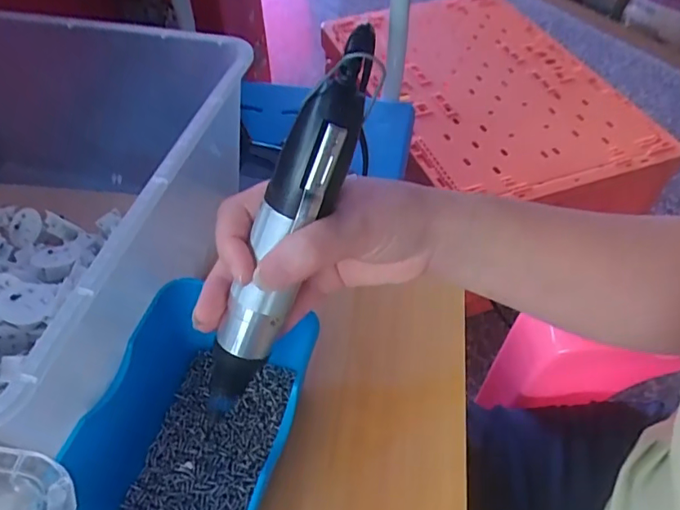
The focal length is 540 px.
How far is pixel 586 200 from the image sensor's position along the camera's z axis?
0.97 m

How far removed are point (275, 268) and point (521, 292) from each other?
0.510ft

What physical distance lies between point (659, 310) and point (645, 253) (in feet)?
0.11

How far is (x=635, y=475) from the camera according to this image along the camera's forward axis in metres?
0.33

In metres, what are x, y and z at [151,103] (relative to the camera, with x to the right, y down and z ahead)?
(-0.183, -0.147, 0.524)

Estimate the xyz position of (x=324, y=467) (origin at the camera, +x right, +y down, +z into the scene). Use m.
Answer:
(-0.010, 0.127, 0.323)

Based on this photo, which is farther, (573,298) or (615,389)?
(615,389)

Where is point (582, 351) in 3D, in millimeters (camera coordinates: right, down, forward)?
(179, 71, 397)

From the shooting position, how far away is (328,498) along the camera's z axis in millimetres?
313

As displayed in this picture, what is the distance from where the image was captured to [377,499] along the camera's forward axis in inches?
12.40

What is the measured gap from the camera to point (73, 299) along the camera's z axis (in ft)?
0.83

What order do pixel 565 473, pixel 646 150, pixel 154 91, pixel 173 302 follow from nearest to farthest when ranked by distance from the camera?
pixel 173 302 → pixel 565 473 → pixel 154 91 → pixel 646 150

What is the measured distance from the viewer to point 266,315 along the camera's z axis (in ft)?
0.88

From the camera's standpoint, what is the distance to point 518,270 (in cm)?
30.4

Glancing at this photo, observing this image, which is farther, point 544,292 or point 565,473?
point 565,473

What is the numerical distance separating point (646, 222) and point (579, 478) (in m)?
0.20

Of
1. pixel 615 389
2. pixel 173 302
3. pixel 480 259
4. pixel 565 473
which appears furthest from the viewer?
pixel 615 389

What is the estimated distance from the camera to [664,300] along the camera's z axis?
0.32 meters

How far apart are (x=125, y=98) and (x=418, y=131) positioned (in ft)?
2.17

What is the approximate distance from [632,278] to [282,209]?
21.3 cm

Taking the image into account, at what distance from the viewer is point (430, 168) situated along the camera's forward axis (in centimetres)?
96.6

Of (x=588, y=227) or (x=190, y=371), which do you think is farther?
(x=190, y=371)

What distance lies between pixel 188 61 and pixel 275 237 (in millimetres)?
313
